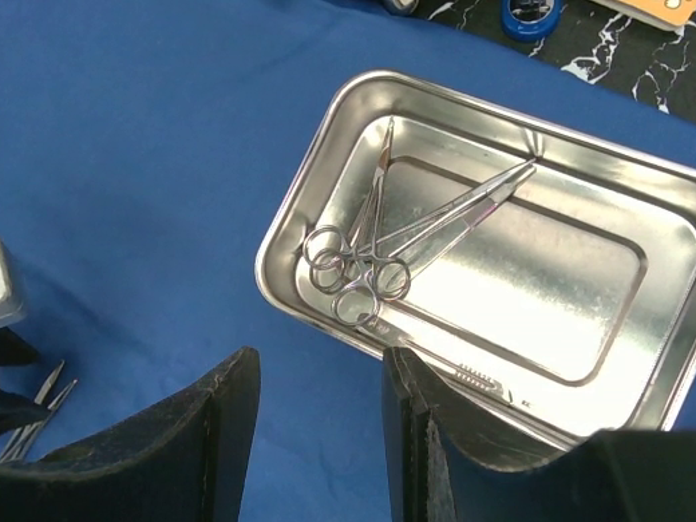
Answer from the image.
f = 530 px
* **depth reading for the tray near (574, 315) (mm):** 310
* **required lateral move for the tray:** right
